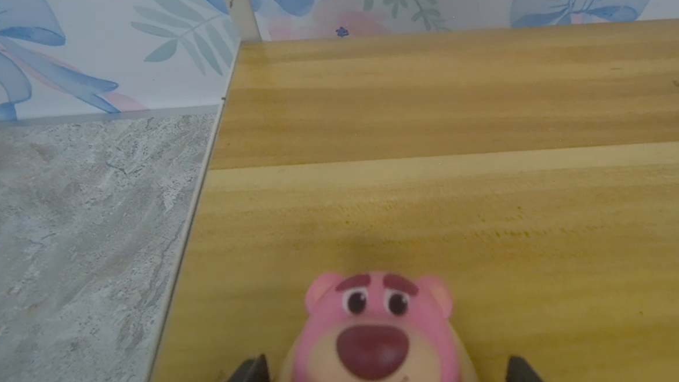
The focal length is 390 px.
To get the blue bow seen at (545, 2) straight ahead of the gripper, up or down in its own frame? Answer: You'd move up.
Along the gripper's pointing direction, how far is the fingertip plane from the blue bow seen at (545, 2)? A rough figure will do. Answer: About 0.34 meters, forward only.
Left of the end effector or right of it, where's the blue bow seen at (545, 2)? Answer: I'm going with right.
